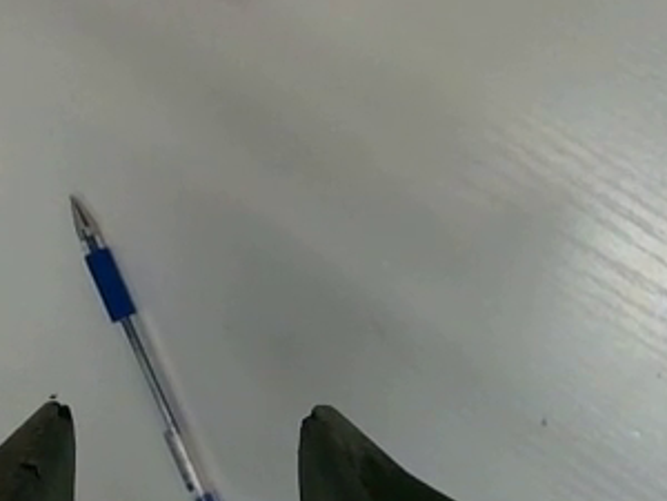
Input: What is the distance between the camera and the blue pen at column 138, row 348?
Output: It's roughly 339 millimetres from the lens.
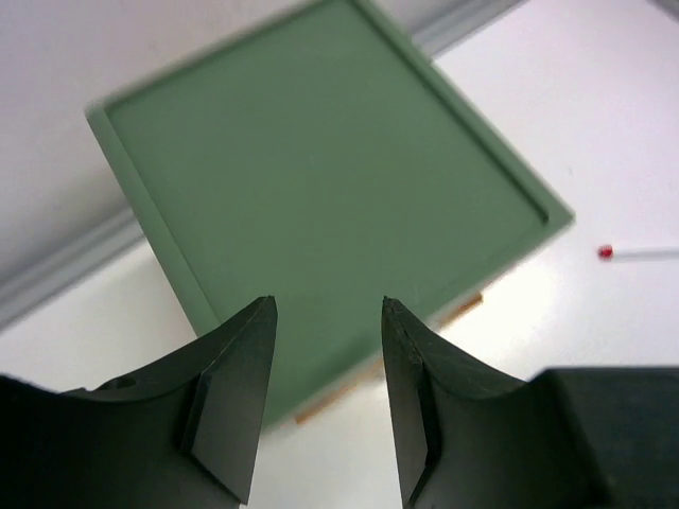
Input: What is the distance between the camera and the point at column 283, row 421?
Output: It's roughly 181 millimetres from the lens.
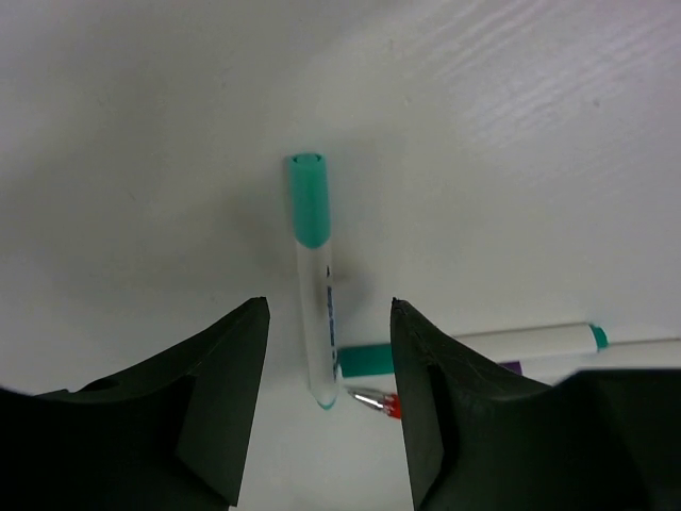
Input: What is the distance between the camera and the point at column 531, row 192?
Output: It's roughly 153 millimetres from the lens.
